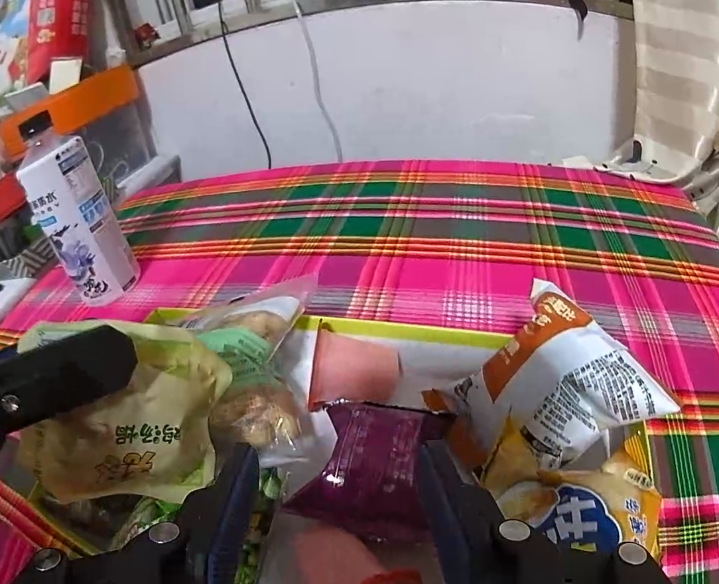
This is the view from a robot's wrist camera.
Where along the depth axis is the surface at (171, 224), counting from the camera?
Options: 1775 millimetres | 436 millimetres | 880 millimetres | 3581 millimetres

436 millimetres

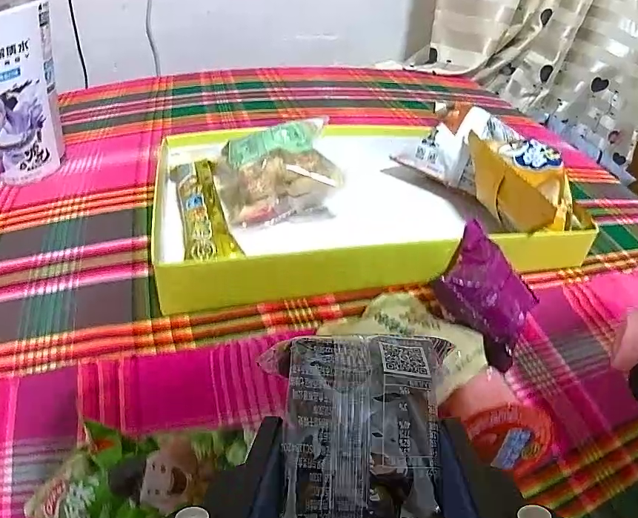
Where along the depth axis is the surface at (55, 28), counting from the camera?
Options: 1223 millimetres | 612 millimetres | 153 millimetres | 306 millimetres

612 millimetres

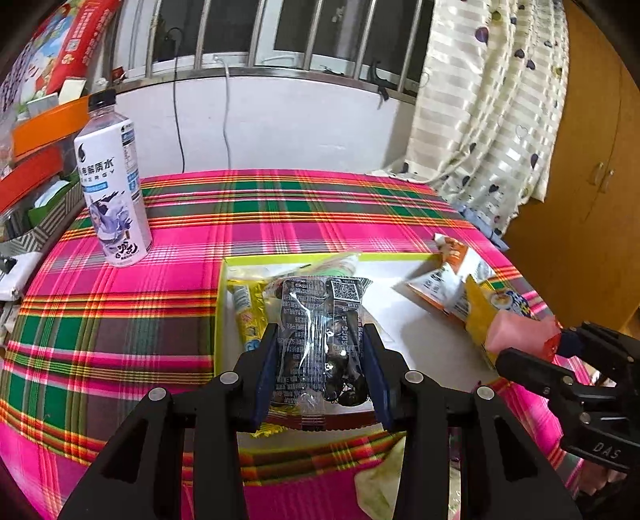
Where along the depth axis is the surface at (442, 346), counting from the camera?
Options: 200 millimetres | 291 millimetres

200 millimetres

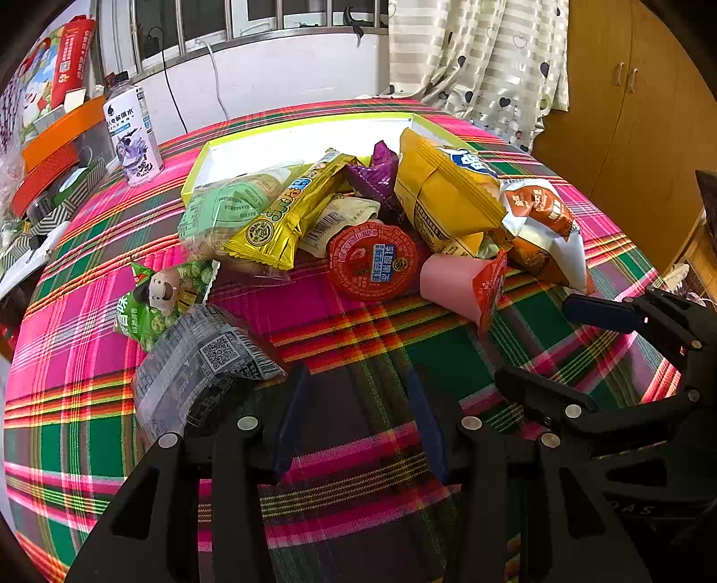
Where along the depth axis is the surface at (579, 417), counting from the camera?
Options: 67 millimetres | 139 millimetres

67 millimetres

